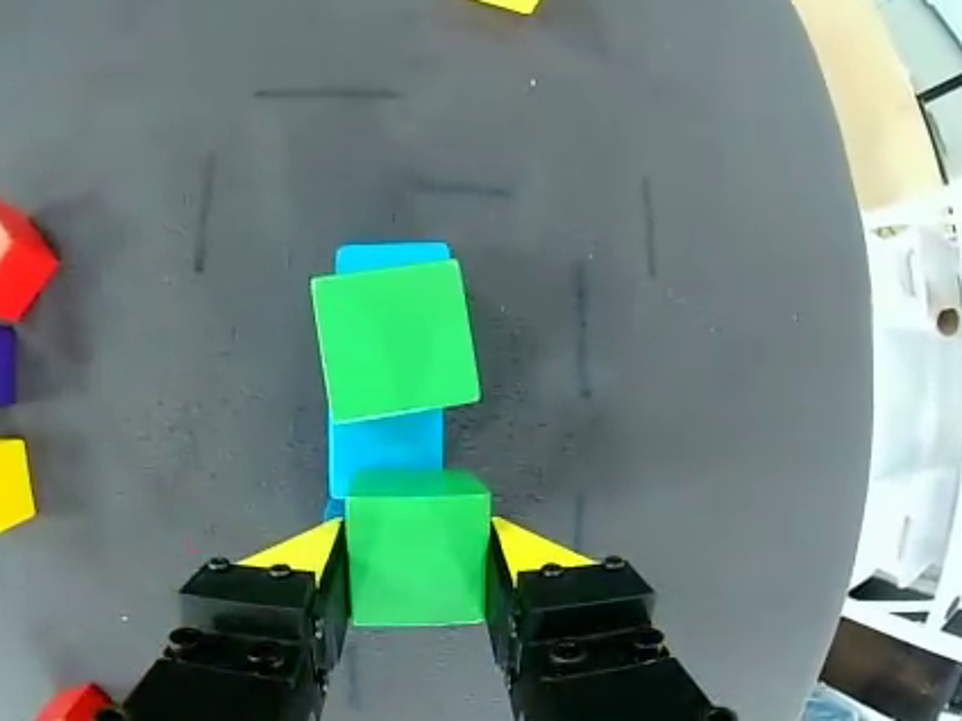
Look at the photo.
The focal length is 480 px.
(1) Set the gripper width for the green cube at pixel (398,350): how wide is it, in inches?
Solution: 1.2
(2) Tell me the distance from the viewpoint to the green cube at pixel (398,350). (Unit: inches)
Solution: 3.7
